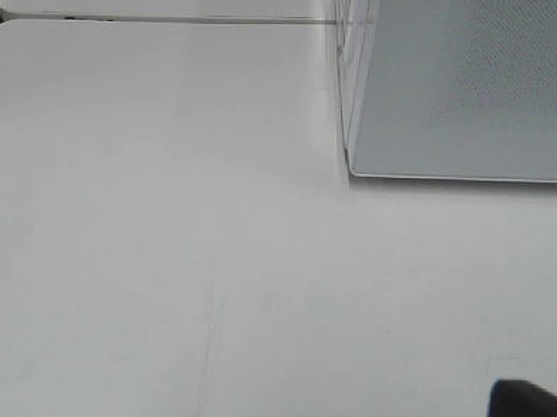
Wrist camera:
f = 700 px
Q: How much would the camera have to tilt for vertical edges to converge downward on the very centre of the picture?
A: About 47 degrees
